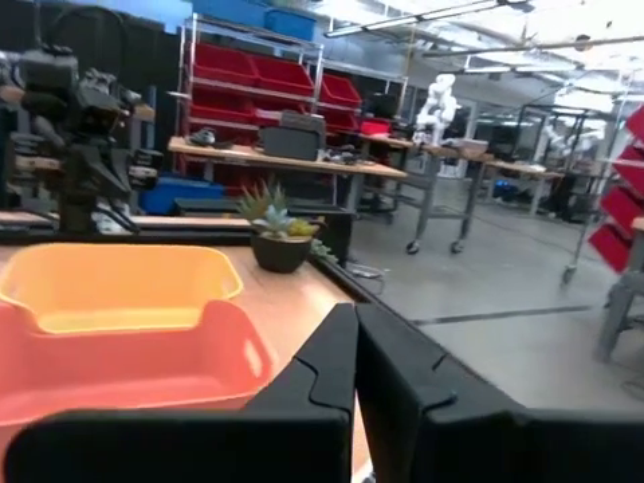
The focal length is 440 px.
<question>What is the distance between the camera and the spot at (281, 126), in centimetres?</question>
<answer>297.3 centimetres</answer>
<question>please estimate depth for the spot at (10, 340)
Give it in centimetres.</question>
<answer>31.3 centimetres</answer>
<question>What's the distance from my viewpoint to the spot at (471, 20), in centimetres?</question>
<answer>486.4 centimetres</answer>
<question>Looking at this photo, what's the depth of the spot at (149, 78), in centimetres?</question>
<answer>331.7 centimetres</answer>
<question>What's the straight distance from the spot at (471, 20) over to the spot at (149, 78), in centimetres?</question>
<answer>358.1 centimetres</answer>
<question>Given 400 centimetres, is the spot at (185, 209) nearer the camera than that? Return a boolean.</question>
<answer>true</answer>
